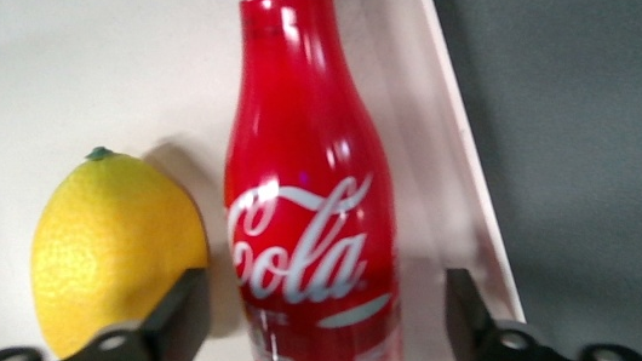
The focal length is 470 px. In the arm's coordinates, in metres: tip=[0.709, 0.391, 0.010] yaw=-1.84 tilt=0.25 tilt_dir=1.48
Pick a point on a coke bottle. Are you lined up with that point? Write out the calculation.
Coke bottle: at (309, 231)
Spot straight below the gripper: (321, 283)
Gap right in the image ≈ 0.007 m (as if seen from straight overhead; perspective puts the point's pixel left of the landing spot)
Gap up in the image ≈ 0.029 m
Image right, in the arm's axes = (cos(yaw), sin(yaw)) = (cos(-1.84), sin(-1.84)) = (-0.266, -0.964)
Image up, in the arm's axes = (-sin(yaw), cos(yaw)) = (0.964, -0.266)
Move = gap right × image right + gap up × image up = 0.007 × (-0.266, -0.964) + 0.029 × (0.964, -0.266) = (0.026, -0.014) m
New position = tip + move = (0.709, 0.391) + (0.026, -0.014) = (0.735, 0.377) m
Distance to move = √(0.026² + (-0.014)²) = 0.030 m
Lined up (within 0.02 m)? 0.030 ≥ 0.02, so no
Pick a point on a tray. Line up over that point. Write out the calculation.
Tray: at (103, 15)
Spot straight below the gripper: (321, 283)
Gap right in the image ≈ -0.095 m
Gap up in the image ≈ 0.092 m
Image right, in the arm's axes = (cos(yaw), sin(yaw)) = (cos(-1.84), sin(-1.84)) = (-0.266, -0.964)
Image up, in the arm's axes = (-sin(yaw), cos(yaw)) = (0.964, -0.266)
Move = gap right × image right + gap up × image up = -0.095 × (-0.266, -0.964) + 0.092 × (0.964, -0.266) = (0.114, 0.067) m
New position = tip + move = (0.709, 0.391) + (0.114, 0.067) = (0.823, 0.458) m
Distance to move = √(0.114² + 0.067²) = 0.132 m
Already lined up (within 0.02 m)? 0.132 ≥ 0.02, so no
